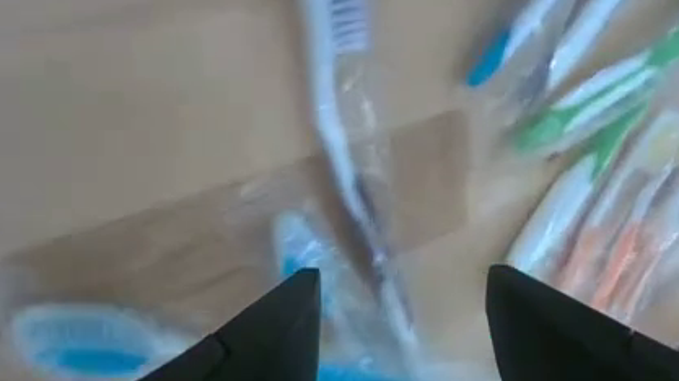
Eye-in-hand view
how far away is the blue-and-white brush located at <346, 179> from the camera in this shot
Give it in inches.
Roughly 6.3in from the viewpoint.

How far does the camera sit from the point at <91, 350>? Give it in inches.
Around 5.3in.

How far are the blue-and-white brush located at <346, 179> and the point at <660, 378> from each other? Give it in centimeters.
About 11.0cm, straight-line.

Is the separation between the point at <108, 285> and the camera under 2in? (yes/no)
no

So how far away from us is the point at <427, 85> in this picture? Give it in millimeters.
Somewhere near 168mm.

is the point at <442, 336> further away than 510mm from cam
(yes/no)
no

